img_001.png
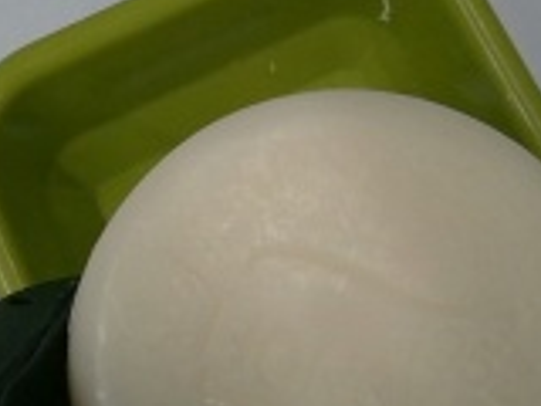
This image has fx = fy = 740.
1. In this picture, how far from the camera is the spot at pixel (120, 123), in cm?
Looks like 14.2 centimeters.
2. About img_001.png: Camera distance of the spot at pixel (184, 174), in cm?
About 7.7 centimeters.
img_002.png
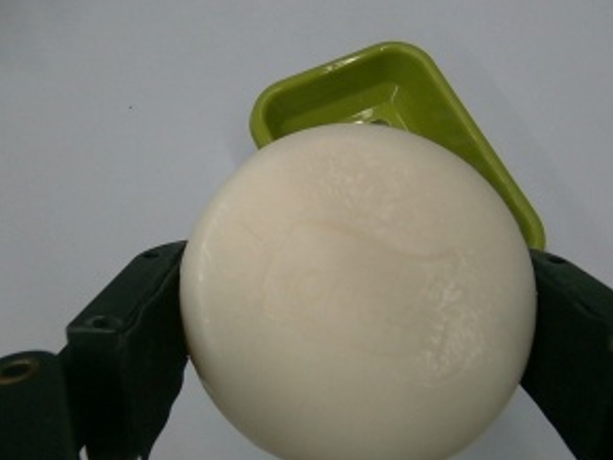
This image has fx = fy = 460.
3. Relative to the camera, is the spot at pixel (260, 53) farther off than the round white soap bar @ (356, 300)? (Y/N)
Y
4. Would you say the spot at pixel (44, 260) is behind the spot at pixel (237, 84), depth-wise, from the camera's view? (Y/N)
N
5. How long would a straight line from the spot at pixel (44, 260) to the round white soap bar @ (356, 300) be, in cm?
Roughly 20.8 centimeters in a straight line.
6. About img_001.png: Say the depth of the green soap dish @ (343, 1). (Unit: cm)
I'd say 14.0 centimeters.
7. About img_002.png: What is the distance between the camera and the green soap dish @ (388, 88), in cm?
Approximately 23.8 centimeters.
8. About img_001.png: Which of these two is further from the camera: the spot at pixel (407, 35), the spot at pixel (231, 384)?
It's the spot at pixel (407, 35).
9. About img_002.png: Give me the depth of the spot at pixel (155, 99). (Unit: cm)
Close to 25.9 centimeters.
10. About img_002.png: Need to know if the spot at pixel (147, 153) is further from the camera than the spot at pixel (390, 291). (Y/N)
Y
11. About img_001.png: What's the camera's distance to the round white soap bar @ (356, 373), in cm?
Close to 6.5 centimeters.
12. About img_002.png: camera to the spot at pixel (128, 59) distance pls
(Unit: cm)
27.0 centimeters, roughly.
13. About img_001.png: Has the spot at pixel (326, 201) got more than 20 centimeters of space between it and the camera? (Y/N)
N
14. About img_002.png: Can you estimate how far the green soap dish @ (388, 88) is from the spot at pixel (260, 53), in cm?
Looks like 8.1 centimeters.
